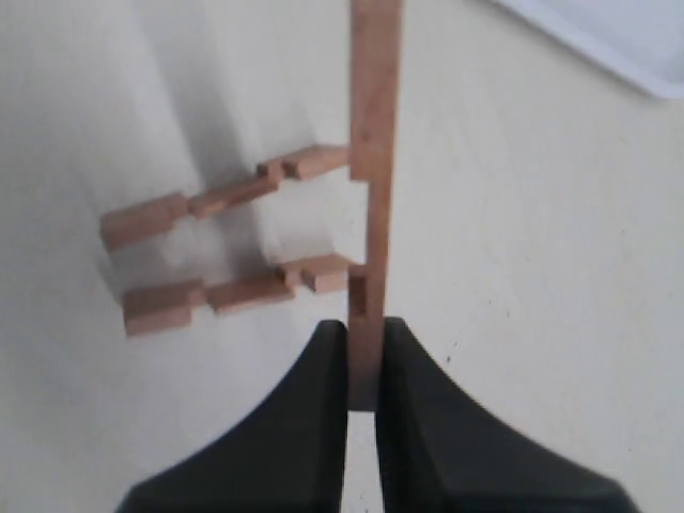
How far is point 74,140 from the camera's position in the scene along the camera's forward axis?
158 millimetres

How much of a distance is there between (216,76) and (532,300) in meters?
0.173

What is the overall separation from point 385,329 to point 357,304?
0.039 feet

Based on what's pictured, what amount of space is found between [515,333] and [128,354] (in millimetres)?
169

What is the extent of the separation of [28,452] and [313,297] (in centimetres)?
10.5

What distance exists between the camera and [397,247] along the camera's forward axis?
0.212 metres

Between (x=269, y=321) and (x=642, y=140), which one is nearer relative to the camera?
(x=269, y=321)

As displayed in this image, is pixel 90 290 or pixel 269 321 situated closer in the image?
pixel 90 290

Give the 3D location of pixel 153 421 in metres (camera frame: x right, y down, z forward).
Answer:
(-0.065, 0.065, 0.185)

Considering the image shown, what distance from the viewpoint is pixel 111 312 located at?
172mm

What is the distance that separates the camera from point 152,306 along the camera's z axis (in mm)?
172

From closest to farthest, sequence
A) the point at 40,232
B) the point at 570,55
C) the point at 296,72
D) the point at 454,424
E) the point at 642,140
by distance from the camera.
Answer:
the point at 454,424
the point at 40,232
the point at 296,72
the point at 570,55
the point at 642,140

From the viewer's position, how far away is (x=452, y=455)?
0.208 feet

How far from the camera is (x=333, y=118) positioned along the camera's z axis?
7.46 inches

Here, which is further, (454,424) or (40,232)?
(40,232)

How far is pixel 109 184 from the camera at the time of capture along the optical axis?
164 mm

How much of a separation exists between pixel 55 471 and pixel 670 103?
30.5cm

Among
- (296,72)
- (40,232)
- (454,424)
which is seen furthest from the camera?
(296,72)

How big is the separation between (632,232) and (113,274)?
24.1 centimetres

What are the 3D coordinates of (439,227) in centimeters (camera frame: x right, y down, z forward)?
(4.1, -0.3, 21.8)

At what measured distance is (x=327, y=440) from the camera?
0.070m

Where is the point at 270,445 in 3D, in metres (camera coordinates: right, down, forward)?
(-0.009, 0.027, 0.067)

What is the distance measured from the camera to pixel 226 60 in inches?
6.71
